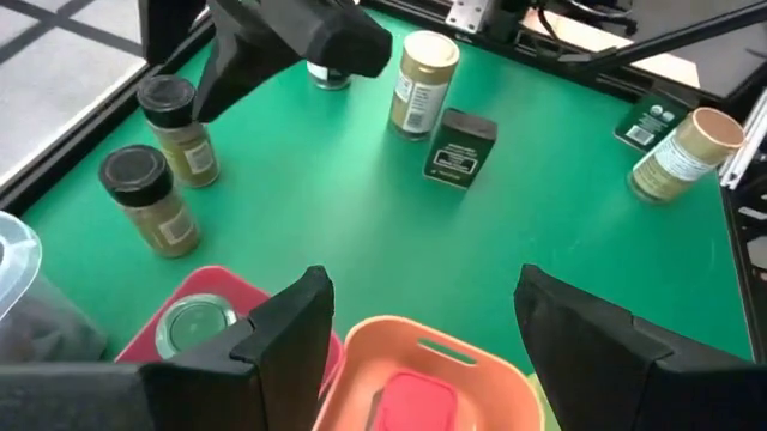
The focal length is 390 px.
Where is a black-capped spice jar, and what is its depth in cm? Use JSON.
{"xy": [134, 172], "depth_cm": 27.5}
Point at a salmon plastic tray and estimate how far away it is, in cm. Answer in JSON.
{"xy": [396, 346], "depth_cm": 30.4}
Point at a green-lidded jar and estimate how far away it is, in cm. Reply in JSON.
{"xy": [198, 316], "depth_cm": 22.7}
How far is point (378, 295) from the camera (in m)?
0.369
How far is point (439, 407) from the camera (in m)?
0.244
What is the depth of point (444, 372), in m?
0.314
